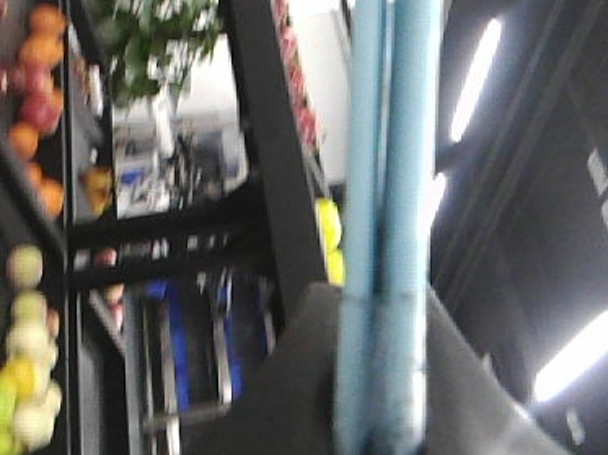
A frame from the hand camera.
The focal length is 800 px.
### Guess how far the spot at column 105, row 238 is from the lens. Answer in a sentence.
I'd say 2.11 m.

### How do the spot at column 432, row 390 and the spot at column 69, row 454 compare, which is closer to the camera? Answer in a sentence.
The spot at column 432, row 390 is nearer.

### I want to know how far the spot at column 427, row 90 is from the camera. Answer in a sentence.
Its depth is about 0.09 m.

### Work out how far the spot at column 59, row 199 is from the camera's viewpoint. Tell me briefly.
Approximately 1.97 m.

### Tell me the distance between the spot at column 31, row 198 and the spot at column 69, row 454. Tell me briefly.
About 0.55 m apart.

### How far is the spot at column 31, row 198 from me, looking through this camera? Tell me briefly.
Maybe 1.75 m.

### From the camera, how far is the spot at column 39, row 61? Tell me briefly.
Roughly 2.08 m.

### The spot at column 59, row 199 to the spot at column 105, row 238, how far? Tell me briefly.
Looks like 0.18 m.

